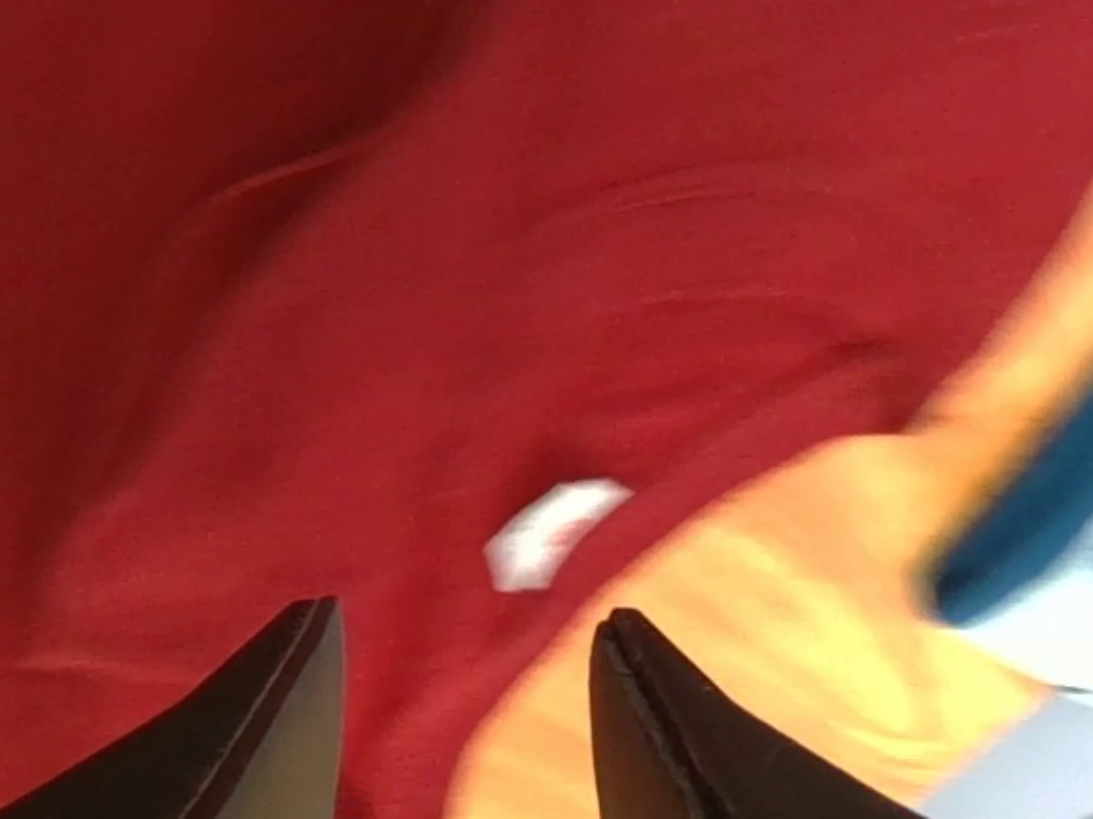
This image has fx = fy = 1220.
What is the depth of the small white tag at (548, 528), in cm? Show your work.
True size: about 2.9 cm
Opposite edges: (495, 588), (594, 478)
Size in pixels = sqrt((594 - 495)^2 + (588 - 478)^2) = 148 px
Distance from the camera = focal length * true size / size in pixels = 1220 * 2.9 / 148 = 23.9 cm
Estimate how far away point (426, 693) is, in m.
0.247
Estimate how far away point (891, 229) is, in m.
0.219
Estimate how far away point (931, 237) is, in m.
0.224
